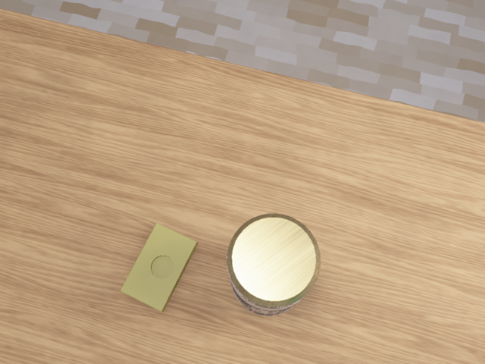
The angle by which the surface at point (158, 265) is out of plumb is 90°.
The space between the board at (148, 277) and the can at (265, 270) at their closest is 3.9 centimetres.
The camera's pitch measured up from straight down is 17°.
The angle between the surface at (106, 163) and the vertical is 90°.
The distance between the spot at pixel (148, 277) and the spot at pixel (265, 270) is 15.1 centimetres.
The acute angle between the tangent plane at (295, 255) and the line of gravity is 90°.
